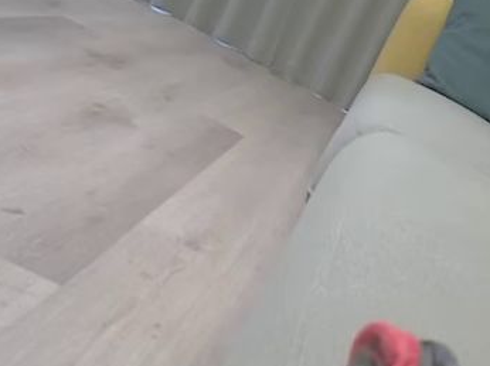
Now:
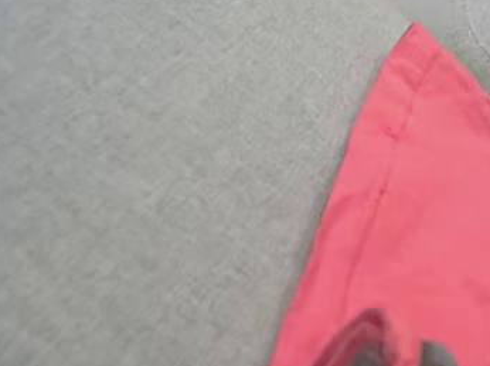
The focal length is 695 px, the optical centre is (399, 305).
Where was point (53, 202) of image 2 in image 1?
out of view
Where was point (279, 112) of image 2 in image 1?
out of view
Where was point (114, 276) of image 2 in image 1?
out of view
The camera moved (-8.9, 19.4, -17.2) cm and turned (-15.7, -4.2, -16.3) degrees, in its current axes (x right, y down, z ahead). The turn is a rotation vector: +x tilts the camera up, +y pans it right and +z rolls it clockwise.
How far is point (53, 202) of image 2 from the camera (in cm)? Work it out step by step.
Match in image 1: out of view, so can't triangulate
Depth by eye ≈ 15.4 cm
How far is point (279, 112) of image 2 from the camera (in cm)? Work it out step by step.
Match in image 1: out of view, so can't triangulate
Depth by eye ≈ 22.7 cm
